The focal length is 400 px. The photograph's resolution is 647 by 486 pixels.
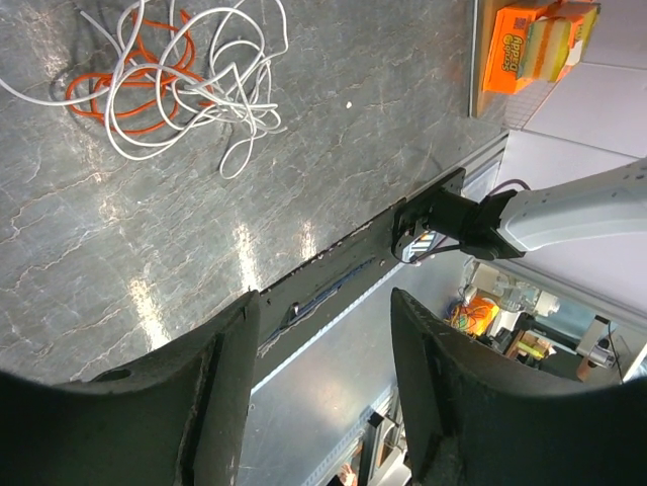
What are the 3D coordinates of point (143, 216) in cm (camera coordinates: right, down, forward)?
(-12.0, -1.8, 25.3)

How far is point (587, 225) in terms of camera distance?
39.5cm

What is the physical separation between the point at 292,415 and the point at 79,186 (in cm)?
42.2

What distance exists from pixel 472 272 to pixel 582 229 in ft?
1.963

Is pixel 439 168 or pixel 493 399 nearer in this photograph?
pixel 493 399

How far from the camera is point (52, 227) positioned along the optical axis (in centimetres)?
21.4

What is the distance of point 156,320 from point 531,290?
0.854 metres

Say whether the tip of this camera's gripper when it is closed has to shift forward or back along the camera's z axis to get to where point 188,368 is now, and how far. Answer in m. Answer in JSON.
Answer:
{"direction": "back", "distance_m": 0.073}

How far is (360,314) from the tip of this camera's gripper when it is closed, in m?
0.433

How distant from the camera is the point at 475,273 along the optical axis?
3.269 ft

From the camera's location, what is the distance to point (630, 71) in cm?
61.4

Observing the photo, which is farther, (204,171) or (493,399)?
(204,171)

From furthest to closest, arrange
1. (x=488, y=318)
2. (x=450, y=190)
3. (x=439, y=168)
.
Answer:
1. (x=488, y=318)
2. (x=450, y=190)
3. (x=439, y=168)

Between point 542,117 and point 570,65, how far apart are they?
0.230 metres

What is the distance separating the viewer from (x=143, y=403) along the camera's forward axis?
2.12 inches

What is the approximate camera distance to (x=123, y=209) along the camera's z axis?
0.241m

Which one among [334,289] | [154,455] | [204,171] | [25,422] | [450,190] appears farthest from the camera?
[450,190]

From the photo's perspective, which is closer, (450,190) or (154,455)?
(154,455)

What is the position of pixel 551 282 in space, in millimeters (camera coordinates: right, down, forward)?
(481, 85, 854)

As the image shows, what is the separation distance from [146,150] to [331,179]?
193mm

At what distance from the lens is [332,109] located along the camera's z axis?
0.352 metres

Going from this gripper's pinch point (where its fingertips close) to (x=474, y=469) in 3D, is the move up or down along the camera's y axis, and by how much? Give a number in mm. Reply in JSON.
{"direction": "down", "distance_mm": 19}

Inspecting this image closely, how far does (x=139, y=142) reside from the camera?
0.754 ft

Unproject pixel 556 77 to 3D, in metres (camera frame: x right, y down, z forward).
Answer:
(0.294, -0.216, 0.509)

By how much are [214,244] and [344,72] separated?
0.185 meters

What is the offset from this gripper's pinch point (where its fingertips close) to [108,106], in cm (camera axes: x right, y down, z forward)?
(-10.2, -8.4, 3.6)

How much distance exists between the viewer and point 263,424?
48.1 centimetres
